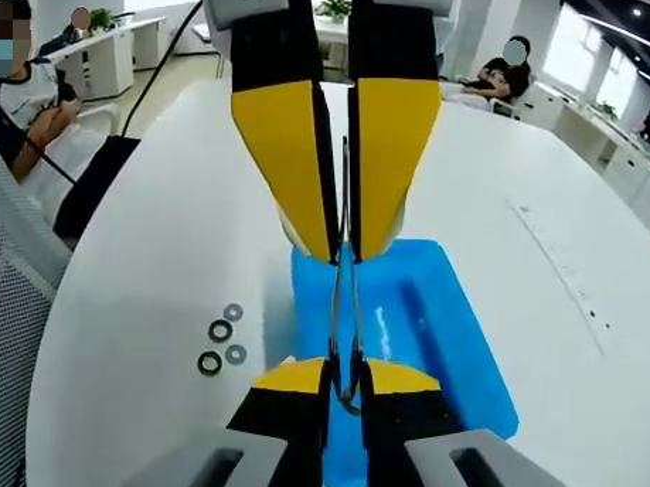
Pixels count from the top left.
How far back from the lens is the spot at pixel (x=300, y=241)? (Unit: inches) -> 3.1
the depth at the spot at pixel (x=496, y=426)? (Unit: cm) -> 13.9
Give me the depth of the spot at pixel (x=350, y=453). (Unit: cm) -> 16.0
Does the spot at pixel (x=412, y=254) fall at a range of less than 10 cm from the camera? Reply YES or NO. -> NO
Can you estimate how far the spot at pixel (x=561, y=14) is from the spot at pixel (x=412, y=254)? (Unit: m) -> 5.089
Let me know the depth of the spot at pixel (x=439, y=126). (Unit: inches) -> 22.6
